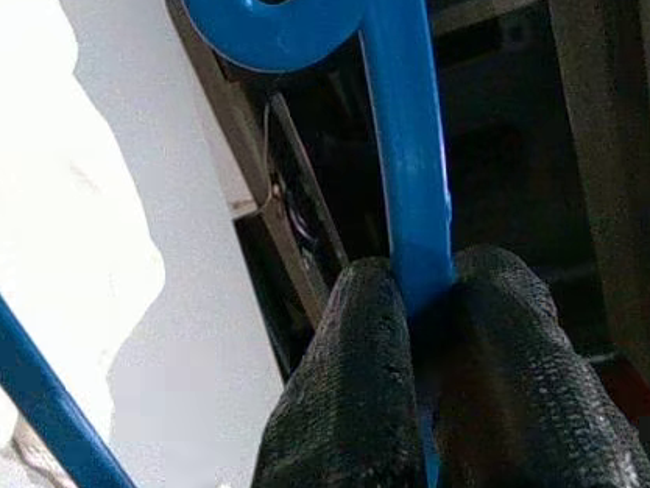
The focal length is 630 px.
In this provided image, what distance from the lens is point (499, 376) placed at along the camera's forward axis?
66 millimetres

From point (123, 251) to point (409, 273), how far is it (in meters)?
0.317

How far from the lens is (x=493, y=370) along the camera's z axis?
68 mm

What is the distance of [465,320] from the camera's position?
79mm

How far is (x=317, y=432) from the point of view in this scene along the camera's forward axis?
0.208ft

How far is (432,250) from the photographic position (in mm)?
82

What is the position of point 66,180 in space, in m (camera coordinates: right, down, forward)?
(-0.117, -0.029, 0.289)

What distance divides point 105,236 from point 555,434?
1.036 ft

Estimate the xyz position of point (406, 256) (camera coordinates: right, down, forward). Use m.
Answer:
(0.011, 0.002, 0.083)

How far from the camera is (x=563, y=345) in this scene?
7.0 centimetres

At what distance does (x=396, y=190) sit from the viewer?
0.080 meters

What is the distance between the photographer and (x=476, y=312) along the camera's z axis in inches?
3.05

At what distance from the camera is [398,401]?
0.065 meters

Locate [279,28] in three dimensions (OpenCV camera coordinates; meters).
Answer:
(-0.006, -0.026, 0.075)

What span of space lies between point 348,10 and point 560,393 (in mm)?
49
